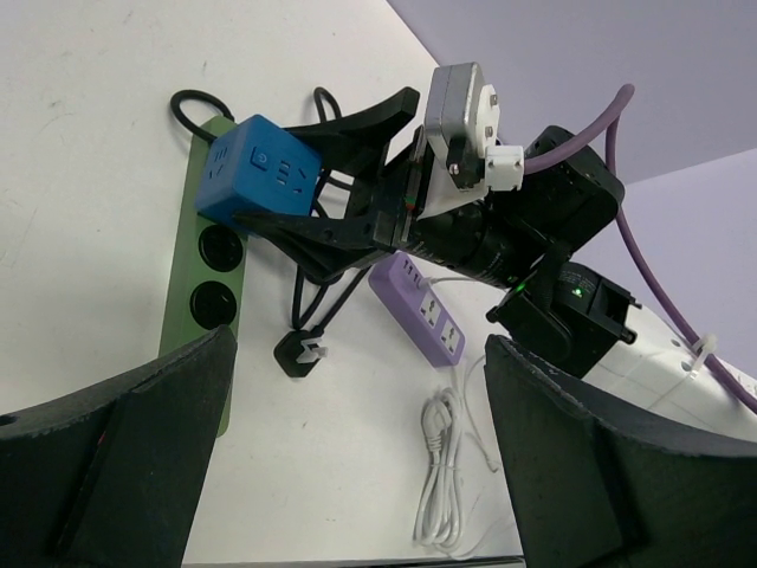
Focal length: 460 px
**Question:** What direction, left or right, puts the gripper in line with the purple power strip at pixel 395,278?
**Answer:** My answer: right.

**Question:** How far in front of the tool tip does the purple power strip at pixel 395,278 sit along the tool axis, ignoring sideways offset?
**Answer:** Around 25 cm to go.

